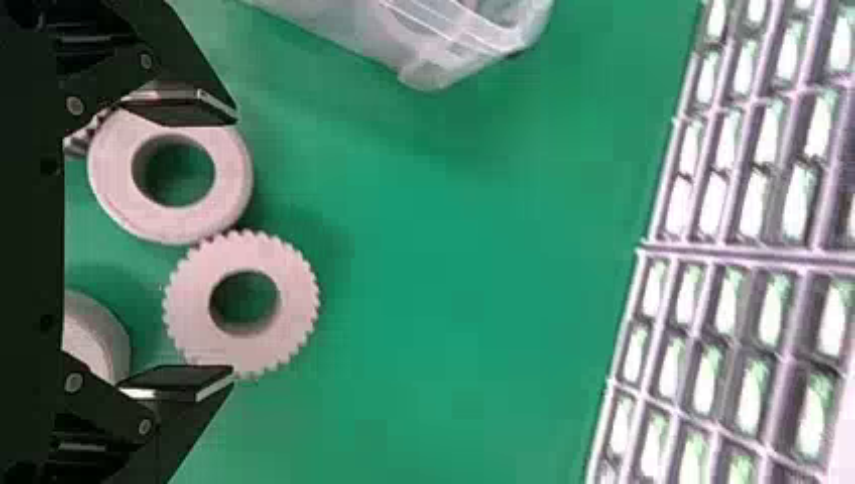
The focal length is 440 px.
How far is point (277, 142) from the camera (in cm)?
36.2
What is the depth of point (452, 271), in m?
0.43
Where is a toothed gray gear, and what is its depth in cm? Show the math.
Position in the image: (236, 253)
Edge pixels: (170, 281), (314, 323)
Apparent span = sqrt((314 - 170)^2 + (323 - 281)^2) = 150 px
Real span ≈ 10.1 cm
Distance = focal length * real span / apparent span = 440 * 10.1 / 150 = 29.6 cm
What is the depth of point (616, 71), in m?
0.50
